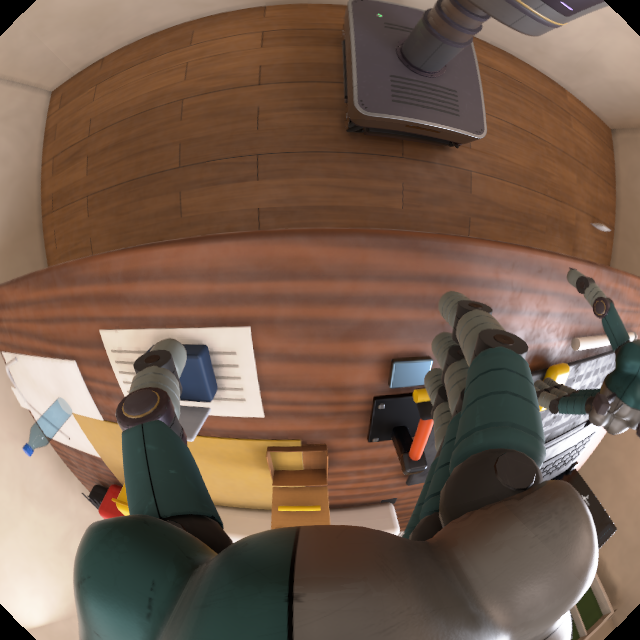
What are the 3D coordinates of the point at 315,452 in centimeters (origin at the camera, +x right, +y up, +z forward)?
(-1.0, -30.1, 53.3)

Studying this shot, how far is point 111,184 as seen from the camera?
2.870 ft

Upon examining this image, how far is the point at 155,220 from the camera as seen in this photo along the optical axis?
98.2cm

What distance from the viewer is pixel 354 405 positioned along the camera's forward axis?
0.486 m

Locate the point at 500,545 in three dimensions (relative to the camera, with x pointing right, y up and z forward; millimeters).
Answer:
(32, -40, 25)

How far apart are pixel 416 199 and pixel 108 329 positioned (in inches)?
47.22

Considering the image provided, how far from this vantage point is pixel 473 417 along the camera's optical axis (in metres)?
0.067

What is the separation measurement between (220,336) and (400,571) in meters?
0.425

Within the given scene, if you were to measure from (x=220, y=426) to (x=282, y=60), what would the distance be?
141.2 cm

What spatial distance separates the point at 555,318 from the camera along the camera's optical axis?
0.442 meters

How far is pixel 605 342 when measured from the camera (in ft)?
1.489

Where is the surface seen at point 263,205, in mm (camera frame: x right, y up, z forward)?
(-240, 487, 1004)

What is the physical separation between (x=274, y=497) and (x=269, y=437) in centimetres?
15.6

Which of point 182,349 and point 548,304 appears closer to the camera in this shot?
point 182,349

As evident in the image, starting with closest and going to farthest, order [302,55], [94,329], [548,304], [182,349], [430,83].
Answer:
[182,349]
[94,329]
[548,304]
[430,83]
[302,55]

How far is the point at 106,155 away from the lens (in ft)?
2.642

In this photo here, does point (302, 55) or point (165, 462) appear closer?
point (165, 462)

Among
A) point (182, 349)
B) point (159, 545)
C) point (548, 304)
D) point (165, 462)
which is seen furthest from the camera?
point (548, 304)

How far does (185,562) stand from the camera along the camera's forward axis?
0.107 feet

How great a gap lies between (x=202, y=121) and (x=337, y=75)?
0.634m

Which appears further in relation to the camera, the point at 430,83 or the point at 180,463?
the point at 430,83

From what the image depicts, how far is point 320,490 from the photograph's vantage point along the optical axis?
20.08 inches

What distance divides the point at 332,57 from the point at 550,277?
1225 millimetres
